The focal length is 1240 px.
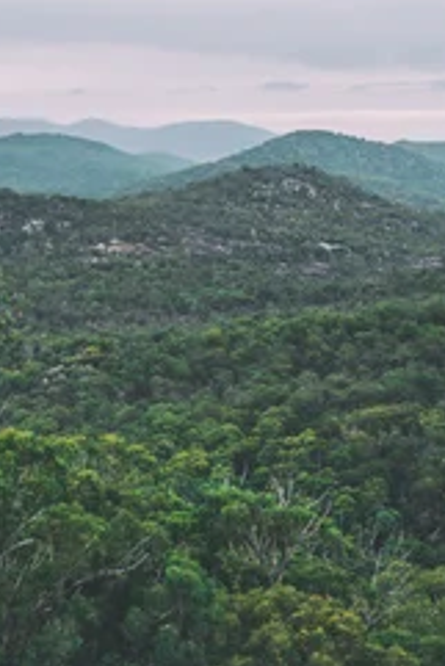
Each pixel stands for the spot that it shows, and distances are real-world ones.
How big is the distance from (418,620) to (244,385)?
29.2 metres

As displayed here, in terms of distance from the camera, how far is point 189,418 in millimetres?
48620

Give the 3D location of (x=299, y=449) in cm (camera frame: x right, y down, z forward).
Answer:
(277, 417, 4430)

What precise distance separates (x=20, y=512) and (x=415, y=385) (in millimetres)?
33685

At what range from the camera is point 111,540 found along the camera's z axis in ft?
75.8

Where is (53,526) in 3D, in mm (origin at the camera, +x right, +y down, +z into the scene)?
(-2961, 3413, 21921)

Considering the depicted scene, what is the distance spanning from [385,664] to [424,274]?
5885cm

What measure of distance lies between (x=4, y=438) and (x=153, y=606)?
162 inches

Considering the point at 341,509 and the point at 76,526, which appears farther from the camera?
the point at 341,509

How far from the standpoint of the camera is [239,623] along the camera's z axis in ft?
75.9

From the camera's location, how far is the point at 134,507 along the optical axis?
25.1m

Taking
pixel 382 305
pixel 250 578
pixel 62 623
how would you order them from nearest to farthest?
pixel 62 623 < pixel 250 578 < pixel 382 305

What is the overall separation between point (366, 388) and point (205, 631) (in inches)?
1206

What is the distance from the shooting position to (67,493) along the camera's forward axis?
23.4 meters

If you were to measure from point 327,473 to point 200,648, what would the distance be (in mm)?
21792

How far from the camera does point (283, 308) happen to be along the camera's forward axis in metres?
78.9

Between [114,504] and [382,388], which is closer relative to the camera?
[114,504]

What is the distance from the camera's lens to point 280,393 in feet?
172

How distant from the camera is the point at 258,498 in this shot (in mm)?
28513

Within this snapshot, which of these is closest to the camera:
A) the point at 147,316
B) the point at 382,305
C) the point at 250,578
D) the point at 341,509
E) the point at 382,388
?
the point at 250,578

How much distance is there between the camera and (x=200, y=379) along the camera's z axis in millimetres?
57674

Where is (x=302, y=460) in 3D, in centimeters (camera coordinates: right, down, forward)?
(290, 461, 4471)
